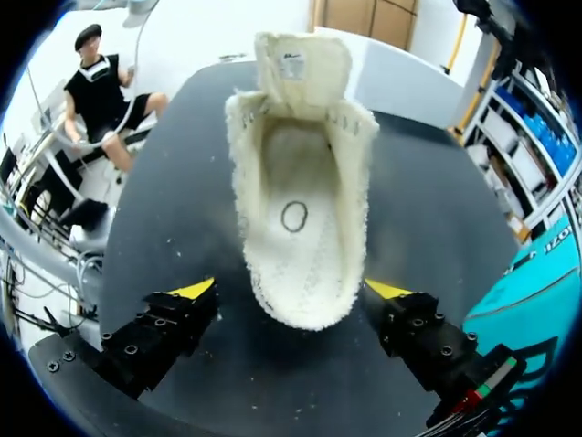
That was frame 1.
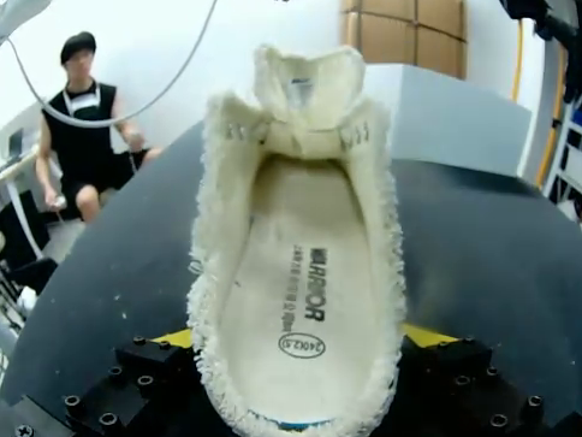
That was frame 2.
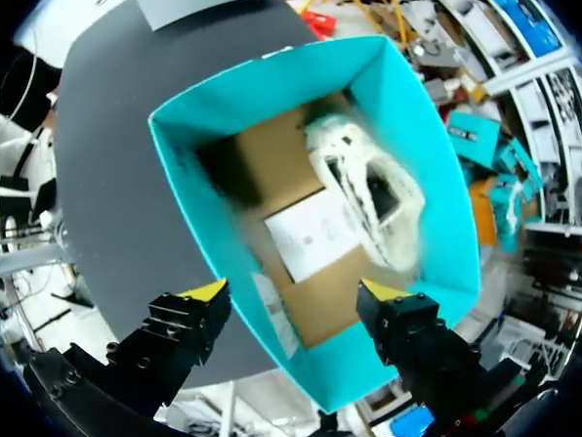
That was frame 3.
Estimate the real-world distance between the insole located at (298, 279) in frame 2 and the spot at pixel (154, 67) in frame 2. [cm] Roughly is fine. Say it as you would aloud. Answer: one hundred seventy-four centimetres
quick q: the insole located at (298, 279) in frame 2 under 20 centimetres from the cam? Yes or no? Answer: yes
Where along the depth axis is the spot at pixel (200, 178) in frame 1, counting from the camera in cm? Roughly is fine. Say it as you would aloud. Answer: nineteen centimetres
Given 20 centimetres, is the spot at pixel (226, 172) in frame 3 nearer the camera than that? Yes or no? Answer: no
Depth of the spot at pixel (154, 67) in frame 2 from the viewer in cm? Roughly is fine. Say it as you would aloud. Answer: one hundred twenty-four centimetres
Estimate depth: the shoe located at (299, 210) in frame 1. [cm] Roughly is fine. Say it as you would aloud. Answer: seventeen centimetres
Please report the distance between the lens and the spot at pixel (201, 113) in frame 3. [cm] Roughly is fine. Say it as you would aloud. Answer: eighteen centimetres
